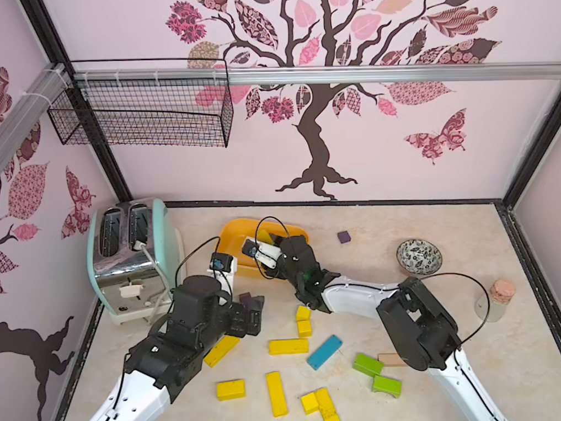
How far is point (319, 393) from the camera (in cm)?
85.5
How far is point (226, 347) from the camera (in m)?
0.929
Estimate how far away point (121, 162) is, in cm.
114.2
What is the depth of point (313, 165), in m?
1.188
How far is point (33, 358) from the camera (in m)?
0.832
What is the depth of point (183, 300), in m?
0.565
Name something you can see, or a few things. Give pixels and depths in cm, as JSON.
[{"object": "yellow short block", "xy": [237, 389], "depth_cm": 85.7}, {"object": "teal long block", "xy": [316, 360], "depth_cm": 91.4}, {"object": "black wire basket", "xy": [198, 116], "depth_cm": 83.8}, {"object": "yellow horizontal mid block", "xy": [276, 346], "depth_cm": 93.2}]
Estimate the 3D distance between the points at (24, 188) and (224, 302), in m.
0.490
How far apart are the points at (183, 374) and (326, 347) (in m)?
0.456
